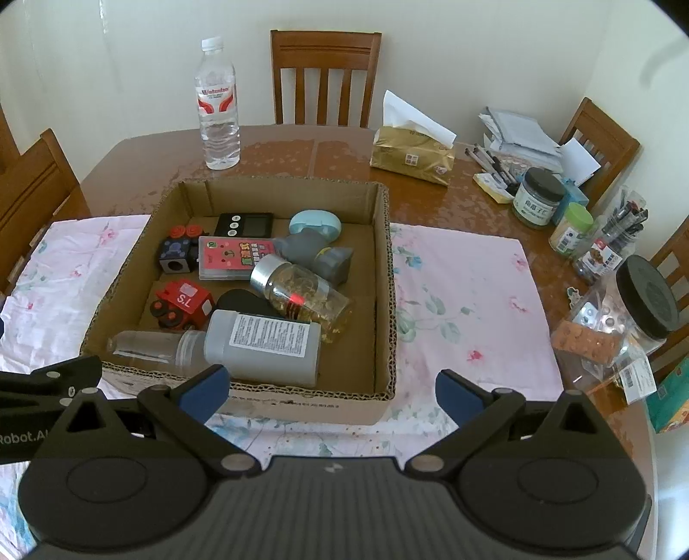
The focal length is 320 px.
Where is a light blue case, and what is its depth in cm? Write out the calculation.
Pixel: (321, 220)
Edge pixels: (292, 218), (340, 230)
Size in the image = √((340 - 292)² + (230 - 218)²) = 49 px
Real size ≈ 5.8 cm
Depth = focal length × real size / size in the image = 320 × 5.8 / 49 = 37.9 cm
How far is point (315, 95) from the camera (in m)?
1.032
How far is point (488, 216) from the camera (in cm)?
44.3
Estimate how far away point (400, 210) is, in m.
0.434
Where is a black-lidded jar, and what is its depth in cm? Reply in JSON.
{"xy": [539, 195], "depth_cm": 39.0}
